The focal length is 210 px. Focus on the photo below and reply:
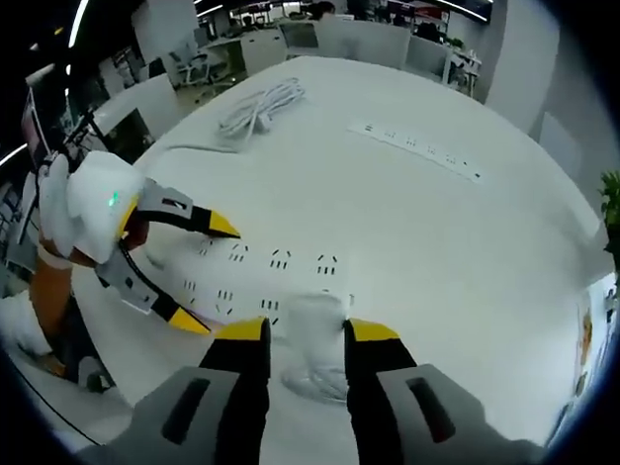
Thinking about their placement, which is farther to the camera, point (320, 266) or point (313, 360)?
point (320, 266)

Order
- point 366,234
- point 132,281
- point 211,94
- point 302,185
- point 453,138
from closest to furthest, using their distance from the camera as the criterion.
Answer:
point 132,281
point 366,234
point 302,185
point 453,138
point 211,94

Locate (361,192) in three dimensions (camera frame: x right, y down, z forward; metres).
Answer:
(0.067, -0.052, 0.263)

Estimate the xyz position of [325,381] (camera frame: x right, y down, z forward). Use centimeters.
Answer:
(1.5, 13.3, 15.3)

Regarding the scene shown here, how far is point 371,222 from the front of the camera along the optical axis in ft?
0.79

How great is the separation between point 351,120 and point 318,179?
180mm

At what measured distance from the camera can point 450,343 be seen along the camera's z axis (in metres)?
0.16

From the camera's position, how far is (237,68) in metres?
2.28

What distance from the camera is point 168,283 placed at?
19.2 cm

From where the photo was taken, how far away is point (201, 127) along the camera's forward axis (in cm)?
39.2

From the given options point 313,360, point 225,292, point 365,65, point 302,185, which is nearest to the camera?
point 313,360

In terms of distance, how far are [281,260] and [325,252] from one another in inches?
1.97

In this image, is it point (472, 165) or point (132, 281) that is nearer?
point (132, 281)

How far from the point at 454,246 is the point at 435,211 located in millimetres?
55

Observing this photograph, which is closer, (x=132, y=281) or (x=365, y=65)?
(x=132, y=281)

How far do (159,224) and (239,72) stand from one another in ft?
10.76

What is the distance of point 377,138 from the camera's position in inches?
12.82

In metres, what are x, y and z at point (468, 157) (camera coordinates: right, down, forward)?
(0.310, -0.145, 0.304)

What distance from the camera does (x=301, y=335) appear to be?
6.79 inches

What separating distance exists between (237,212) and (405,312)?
0.23 metres

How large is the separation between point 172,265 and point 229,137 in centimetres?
26.7

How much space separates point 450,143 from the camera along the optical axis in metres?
0.32

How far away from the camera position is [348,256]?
220 millimetres
